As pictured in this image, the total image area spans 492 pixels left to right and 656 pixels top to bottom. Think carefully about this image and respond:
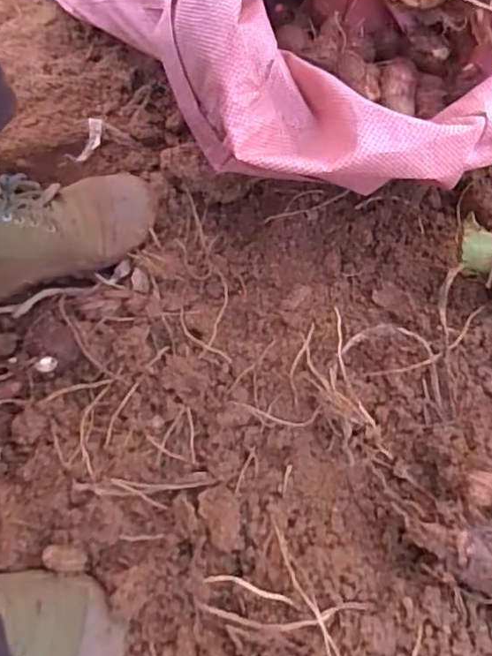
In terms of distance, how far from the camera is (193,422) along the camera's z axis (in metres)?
0.592

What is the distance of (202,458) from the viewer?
0.578m

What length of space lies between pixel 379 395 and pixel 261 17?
36.8 centimetres

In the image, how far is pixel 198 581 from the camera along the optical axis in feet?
1.762

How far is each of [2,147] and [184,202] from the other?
202 millimetres

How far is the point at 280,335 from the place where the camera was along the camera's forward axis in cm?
59.8

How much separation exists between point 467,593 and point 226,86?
1.337ft

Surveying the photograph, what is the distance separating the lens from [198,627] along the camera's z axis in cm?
52.6

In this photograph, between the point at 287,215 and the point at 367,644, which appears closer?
the point at 367,644

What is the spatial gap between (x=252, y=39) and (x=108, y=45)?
1.040ft

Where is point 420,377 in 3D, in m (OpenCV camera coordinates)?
(0.158, 0.038, 0.561)

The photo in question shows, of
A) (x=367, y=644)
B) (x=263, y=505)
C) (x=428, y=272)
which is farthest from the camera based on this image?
(x=428, y=272)

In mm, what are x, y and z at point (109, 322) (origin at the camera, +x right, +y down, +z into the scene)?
(-130, -13, 612)

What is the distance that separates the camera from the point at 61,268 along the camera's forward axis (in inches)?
24.30

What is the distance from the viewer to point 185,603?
539 mm

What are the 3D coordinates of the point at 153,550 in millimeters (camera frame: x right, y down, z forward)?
(-71, 166, 557)

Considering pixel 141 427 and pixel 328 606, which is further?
pixel 141 427

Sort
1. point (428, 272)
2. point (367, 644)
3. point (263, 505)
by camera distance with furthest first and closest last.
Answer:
point (428, 272) > point (263, 505) > point (367, 644)

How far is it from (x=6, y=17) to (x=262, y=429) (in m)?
0.653

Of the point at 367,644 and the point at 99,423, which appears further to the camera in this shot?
the point at 99,423

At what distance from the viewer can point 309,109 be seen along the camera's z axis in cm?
51.5

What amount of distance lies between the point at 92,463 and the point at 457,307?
362 millimetres

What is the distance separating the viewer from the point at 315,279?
2.032 ft
